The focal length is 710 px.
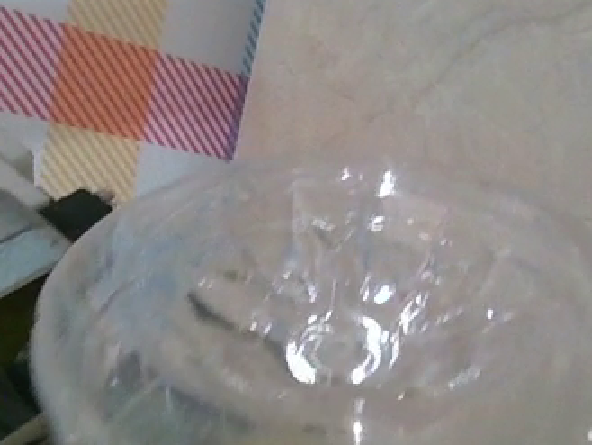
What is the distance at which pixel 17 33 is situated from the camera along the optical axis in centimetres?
64.6

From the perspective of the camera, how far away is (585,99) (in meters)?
0.328

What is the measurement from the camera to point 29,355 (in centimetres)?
13.2

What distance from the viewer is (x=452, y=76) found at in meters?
0.418

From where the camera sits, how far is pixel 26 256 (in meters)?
0.119

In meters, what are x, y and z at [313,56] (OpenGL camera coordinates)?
(0.015, 0.130, -0.577)

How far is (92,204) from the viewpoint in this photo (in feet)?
0.451

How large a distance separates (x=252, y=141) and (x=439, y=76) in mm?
261

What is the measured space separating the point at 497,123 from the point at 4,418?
0.307 metres

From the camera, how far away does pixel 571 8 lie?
0.346 m

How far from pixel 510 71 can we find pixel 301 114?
0.231 metres

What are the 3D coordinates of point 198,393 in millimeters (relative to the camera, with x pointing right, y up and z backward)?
(-22, -39, -160)

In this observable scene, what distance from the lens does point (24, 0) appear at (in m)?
0.644

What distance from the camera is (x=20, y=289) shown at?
0.390ft

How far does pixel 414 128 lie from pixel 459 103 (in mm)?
40

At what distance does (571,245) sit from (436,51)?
0.175 m

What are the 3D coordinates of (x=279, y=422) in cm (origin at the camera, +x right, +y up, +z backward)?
(-0.4, -4.6, -15.9)

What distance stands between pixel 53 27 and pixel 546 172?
1.591 feet
